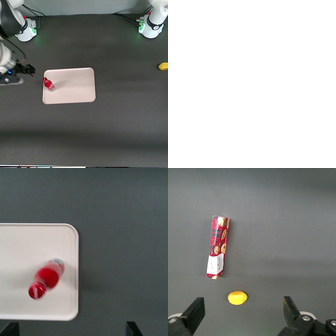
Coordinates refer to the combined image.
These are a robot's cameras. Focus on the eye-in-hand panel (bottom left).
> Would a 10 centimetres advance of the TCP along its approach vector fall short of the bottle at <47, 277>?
yep
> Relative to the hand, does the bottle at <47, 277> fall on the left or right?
Left, judging by the image.
